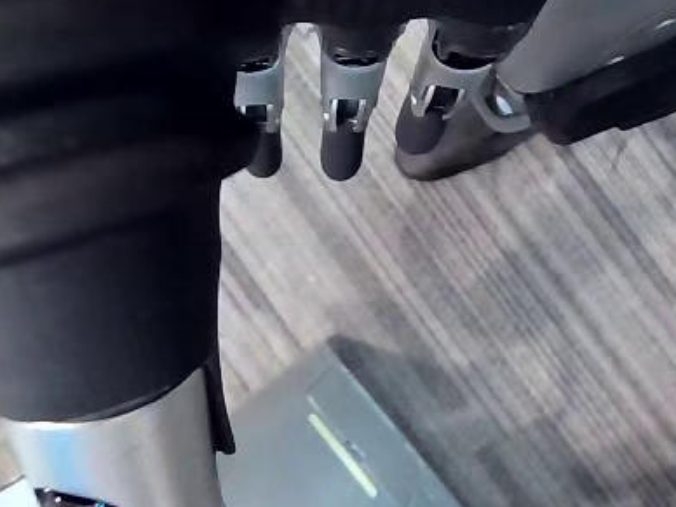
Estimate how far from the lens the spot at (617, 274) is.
55.7 centimetres
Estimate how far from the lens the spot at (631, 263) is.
55.5 centimetres
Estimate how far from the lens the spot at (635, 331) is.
55.8 centimetres
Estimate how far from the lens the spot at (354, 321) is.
59.6 centimetres
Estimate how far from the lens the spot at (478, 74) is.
14.3 centimetres
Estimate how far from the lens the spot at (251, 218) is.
60.8 centimetres
